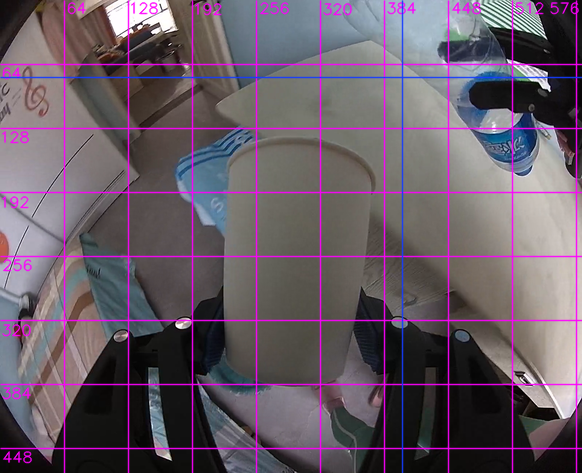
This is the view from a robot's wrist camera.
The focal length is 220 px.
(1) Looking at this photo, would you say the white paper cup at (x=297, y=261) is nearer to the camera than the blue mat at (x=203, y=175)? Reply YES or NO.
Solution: YES
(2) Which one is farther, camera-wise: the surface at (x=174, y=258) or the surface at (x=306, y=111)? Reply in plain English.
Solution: The surface at (x=174, y=258) is deeper.
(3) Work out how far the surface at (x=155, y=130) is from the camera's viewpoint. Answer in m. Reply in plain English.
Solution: Close to 1.568 m.
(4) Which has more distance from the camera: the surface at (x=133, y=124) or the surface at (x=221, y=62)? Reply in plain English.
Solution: The more distant is the surface at (x=133, y=124).
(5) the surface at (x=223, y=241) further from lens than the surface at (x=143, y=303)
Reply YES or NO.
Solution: YES
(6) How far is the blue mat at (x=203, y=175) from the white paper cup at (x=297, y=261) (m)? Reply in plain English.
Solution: Somewhere around 0.683 m.
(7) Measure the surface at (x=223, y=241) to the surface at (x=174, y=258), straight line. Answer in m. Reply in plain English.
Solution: They're about 0.289 m apart.
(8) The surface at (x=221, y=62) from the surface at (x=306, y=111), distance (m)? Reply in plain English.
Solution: The distance is about 1.310 m.
